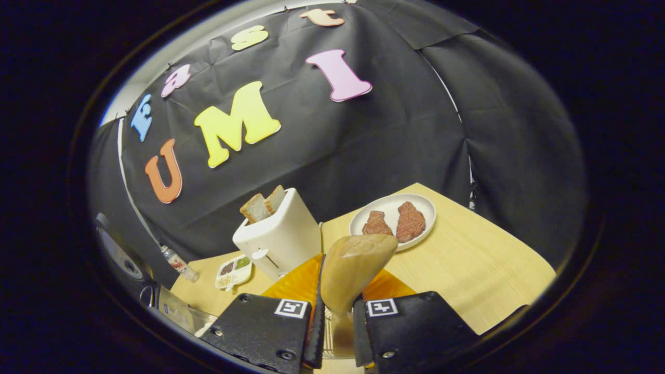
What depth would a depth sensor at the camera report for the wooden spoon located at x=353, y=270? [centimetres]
7.1 centimeters
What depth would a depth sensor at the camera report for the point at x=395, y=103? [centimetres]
52.7 centimeters
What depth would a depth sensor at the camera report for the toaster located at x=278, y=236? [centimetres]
25.3 centimeters
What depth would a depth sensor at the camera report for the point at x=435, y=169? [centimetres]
60.8 centimeters
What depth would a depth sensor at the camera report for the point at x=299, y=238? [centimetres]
28.9 centimeters
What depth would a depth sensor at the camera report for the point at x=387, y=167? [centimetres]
59.5 centimeters
